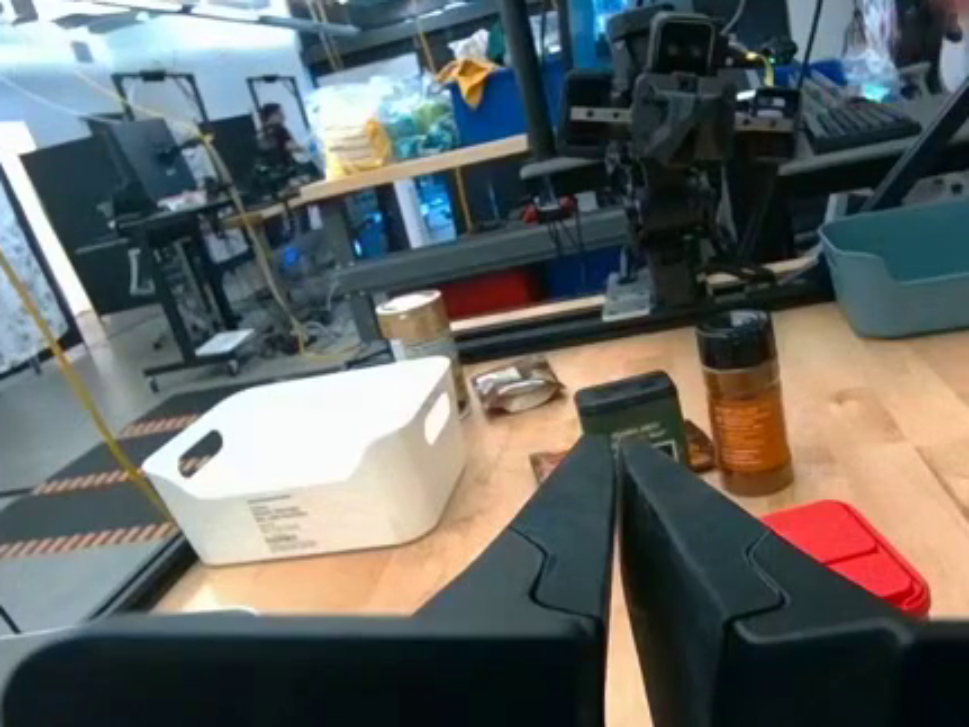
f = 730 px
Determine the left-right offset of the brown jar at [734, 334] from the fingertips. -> 9.3 cm to the right
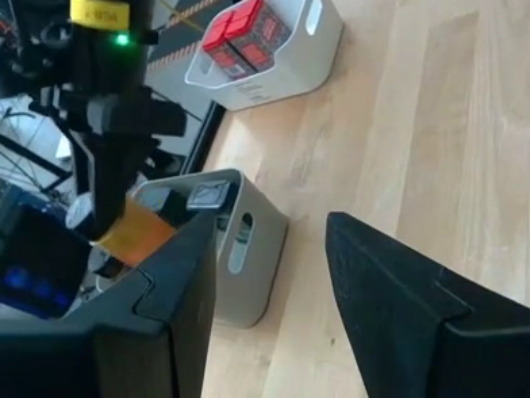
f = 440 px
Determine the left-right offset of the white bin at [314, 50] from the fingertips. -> 9.1 cm to the right
